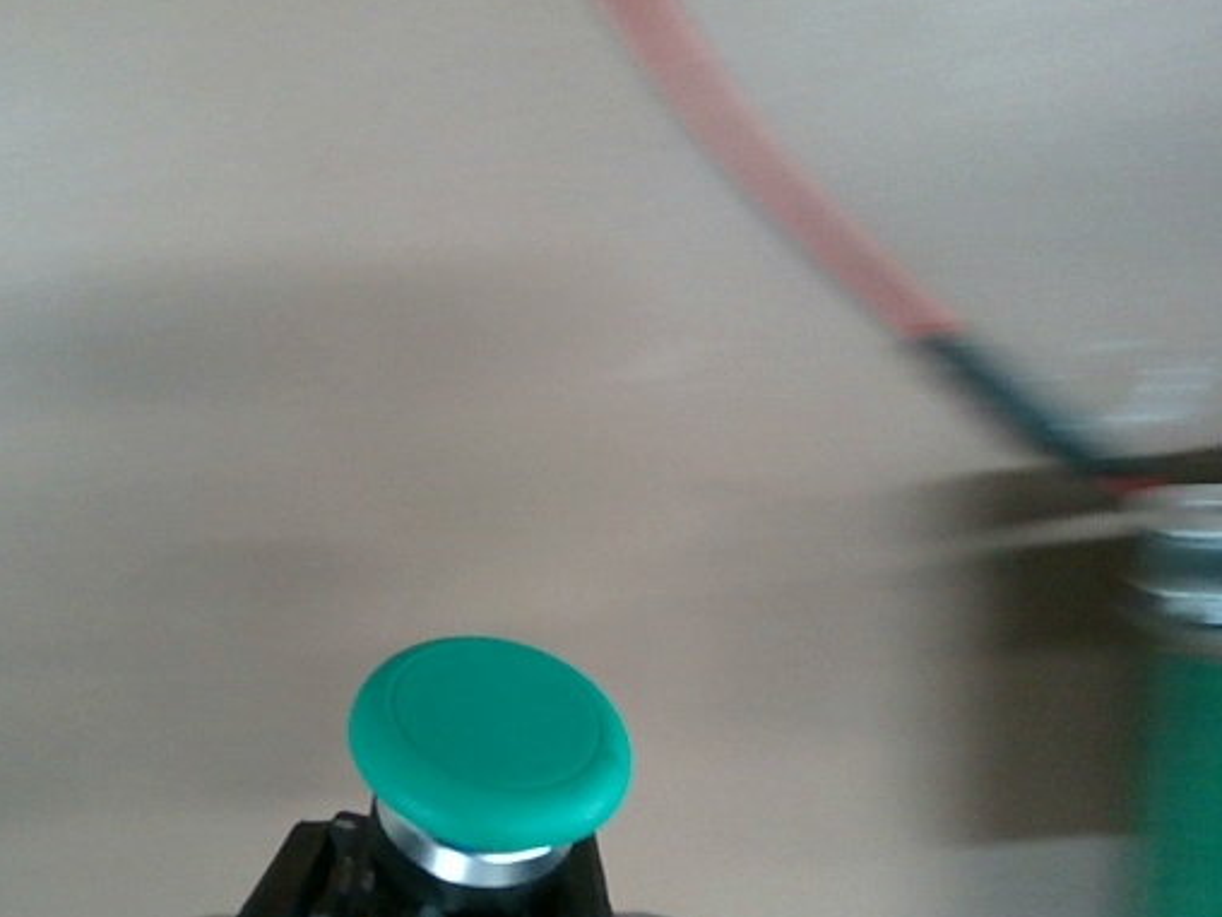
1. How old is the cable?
Can't tell from the photo
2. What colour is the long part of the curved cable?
Pinkish red
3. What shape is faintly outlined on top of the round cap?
Circle
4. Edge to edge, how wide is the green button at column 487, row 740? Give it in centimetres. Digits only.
3.7
